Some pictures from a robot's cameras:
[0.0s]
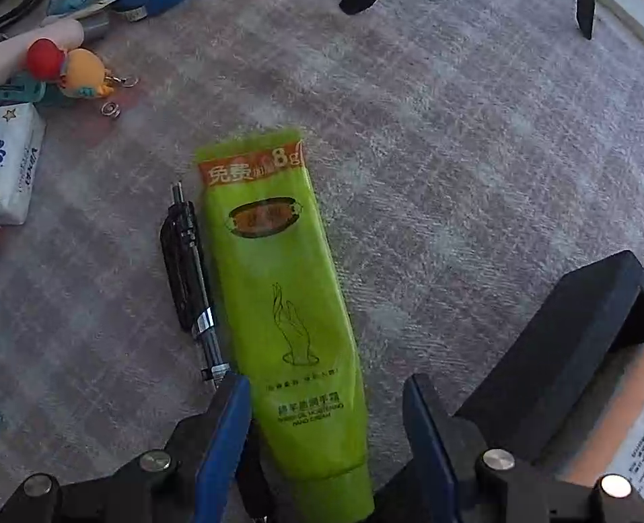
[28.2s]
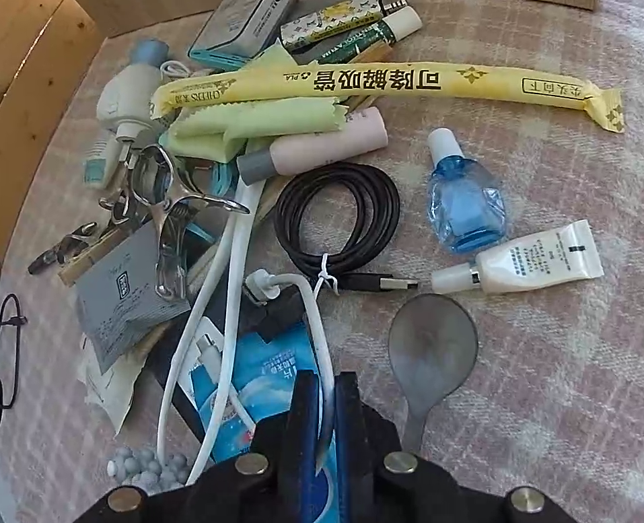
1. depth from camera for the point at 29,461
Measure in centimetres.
29.8 centimeters
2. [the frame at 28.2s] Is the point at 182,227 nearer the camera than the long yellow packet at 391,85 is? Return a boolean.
false
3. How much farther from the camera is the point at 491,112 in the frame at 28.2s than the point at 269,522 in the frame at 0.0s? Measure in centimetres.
4.2 centimeters
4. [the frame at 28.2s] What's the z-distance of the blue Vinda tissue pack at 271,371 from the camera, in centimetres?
17.3 centimeters
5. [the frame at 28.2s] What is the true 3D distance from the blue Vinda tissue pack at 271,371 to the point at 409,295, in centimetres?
6.7 centimeters
